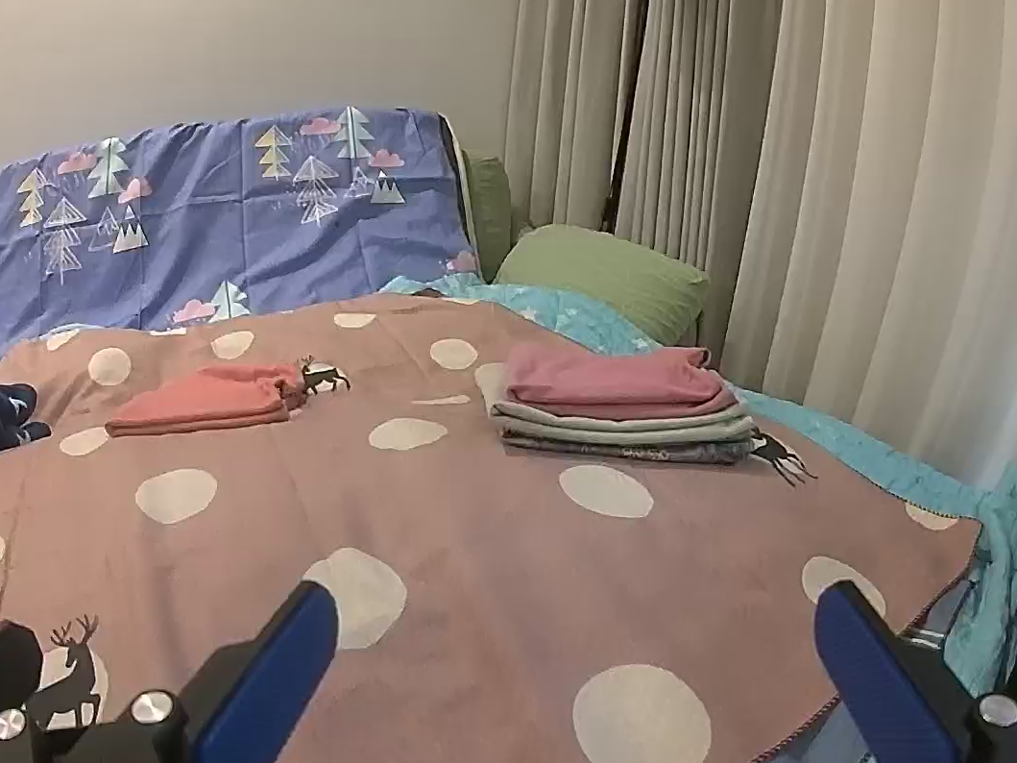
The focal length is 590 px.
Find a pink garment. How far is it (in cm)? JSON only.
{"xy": [548, 377], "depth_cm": 50.8}
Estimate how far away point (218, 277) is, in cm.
102.6
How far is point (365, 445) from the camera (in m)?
0.456
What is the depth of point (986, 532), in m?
0.412
